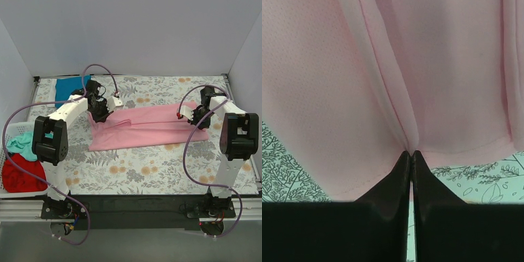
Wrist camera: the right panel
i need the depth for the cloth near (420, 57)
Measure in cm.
Estimated at 12.5cm.

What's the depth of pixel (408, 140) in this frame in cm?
15.1cm from the camera.

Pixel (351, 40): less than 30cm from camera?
Yes

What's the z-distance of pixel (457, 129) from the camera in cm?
It's about 15.4cm away.

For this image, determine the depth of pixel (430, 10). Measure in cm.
11.1cm or so.

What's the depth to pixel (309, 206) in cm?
I'd estimate 3.5cm.

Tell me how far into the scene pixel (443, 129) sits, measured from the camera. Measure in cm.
Close to 15.4cm.

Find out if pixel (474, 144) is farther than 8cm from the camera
Yes

